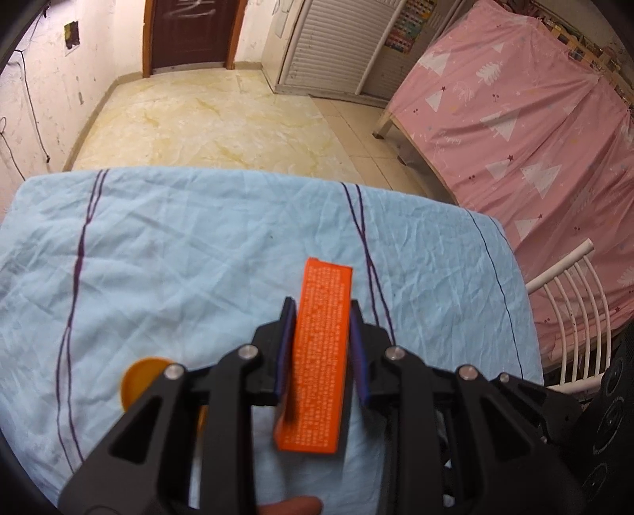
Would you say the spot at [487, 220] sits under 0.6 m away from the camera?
yes
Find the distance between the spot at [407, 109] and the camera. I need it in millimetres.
about 1378 mm
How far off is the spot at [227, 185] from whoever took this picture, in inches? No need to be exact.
about 6 in
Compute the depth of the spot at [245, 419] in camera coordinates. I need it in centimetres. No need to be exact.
about 5 cm
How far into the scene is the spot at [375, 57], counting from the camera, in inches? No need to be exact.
about 61 in
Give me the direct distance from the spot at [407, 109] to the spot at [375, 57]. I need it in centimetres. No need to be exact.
about 70 cm
